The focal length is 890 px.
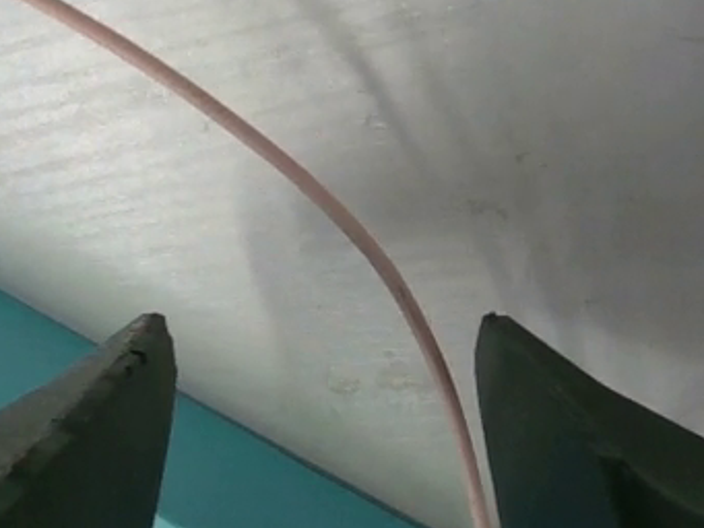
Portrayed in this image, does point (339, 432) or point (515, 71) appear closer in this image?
point (515, 71)

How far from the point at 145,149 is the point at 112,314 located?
44 mm

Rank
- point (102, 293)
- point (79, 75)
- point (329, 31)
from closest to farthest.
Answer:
point (329, 31) < point (79, 75) < point (102, 293)

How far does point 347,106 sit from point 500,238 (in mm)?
36

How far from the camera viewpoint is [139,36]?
16.6 cm

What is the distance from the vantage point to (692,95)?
0.442 feet

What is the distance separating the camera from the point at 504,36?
0.141 metres

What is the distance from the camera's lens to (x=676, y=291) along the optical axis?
0.150 metres

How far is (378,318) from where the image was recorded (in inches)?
6.85

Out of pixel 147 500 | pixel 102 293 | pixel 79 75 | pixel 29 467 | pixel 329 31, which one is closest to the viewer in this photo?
pixel 29 467

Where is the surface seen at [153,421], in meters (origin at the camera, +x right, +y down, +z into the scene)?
(-0.029, 0.023, 0.131)

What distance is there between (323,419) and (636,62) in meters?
0.098

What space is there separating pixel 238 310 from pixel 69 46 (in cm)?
6.3

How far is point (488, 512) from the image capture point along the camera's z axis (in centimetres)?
18.6

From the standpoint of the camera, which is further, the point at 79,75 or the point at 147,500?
the point at 79,75

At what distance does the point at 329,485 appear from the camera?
19.3 cm

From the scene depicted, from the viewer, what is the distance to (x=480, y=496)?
0.184m

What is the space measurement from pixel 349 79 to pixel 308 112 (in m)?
0.011

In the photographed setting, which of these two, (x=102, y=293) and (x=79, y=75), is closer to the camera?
(x=79, y=75)

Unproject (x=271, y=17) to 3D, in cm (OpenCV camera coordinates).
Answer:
(-1.4, -4.3, 15.4)

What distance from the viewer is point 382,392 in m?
0.182

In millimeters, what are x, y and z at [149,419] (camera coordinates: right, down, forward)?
(-29, 22, 129)

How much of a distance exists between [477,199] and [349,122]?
0.086ft
